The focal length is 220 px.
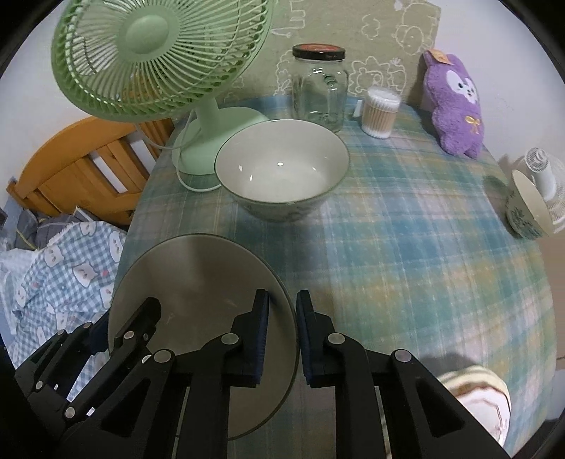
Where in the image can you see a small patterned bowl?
(526, 208)

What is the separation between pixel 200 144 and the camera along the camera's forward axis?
0.28 meters

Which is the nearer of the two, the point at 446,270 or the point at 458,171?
the point at 446,270

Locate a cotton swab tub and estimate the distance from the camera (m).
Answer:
(380, 113), 0.259 m

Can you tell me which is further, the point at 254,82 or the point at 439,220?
the point at 254,82

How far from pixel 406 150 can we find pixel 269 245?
268mm

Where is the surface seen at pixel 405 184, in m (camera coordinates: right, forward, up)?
(0.167, 0.250, 0.076)

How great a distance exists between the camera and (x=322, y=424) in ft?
0.45

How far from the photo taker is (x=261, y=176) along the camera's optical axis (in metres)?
0.23

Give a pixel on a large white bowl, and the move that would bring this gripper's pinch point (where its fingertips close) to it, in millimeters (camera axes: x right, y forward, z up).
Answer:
(280, 169), offset (-1, 102, 116)

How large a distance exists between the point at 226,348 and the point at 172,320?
3.66 inches

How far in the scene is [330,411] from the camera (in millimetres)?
142

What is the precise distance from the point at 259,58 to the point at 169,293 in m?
0.39

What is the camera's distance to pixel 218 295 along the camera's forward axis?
0.475 feet

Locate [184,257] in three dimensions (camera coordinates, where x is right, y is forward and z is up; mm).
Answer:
(-65, 136, -10)

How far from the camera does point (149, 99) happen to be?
14.0cm

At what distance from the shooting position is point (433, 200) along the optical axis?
23.6 cm

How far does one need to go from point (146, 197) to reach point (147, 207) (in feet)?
0.07

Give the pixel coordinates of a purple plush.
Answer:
(455, 102)

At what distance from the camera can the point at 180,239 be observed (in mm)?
131

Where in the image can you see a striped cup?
[476, 395]

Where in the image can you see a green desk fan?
[159,59]

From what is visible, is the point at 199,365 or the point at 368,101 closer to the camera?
the point at 199,365
